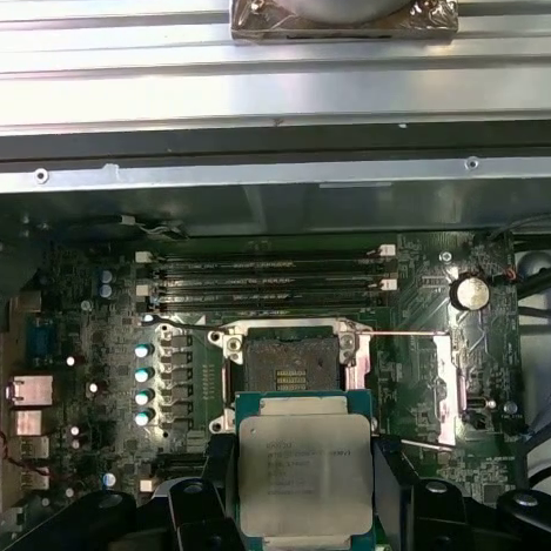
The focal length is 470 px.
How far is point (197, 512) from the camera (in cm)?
10.0
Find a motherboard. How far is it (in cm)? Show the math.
Pixel: (148, 334)
Opposite edges: (17, 368), (519, 368)
Size in the image = 519 - 17 = 502 px
Real size ≈ 30.7 cm
Depth = focal length * real size / size in the image = 470 * 30.7 / 502 = 28.7 cm
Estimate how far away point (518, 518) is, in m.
0.10
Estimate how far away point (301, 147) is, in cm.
14.8
